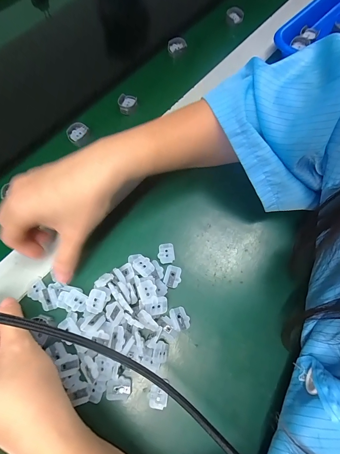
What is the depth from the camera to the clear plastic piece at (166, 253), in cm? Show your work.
Opposite edges: (166, 243), (166, 264)
Actual size across the line of sight: about 2.2 cm
Size in pixels = 264 - 243 = 21 px
Focal length: about 240 px
Distance = focal length * actual size / size in pixels = 240 * 2.2 / 21 = 25.1 cm
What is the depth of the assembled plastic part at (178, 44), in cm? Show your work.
Opposite edges: (167, 48), (185, 41)
Actual size across the line of sight: about 3.1 cm
Size in pixels = sqrt((185 - 167)^2 + (48 - 41)^2) = 19 px
Distance = focal length * actual size / size in pixels = 240 * 3.1 / 19 = 39.2 cm
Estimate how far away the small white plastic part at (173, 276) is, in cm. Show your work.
Opposite edges: (172, 265), (172, 288)
Actual size across the line of sight: about 2.4 cm
Size in pixels = 288 - 265 = 23 px
Distance = focal length * actual size / size in pixels = 240 * 2.4 / 23 = 25.0 cm
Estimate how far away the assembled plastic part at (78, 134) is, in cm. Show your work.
Opposite edges: (78, 122), (78, 147)
Actual size across the line of sight: about 3.4 cm
Size in pixels = 147 - 122 = 25 px
Distance = focal length * actual size / size in pixels = 240 * 3.4 / 25 = 32.6 cm
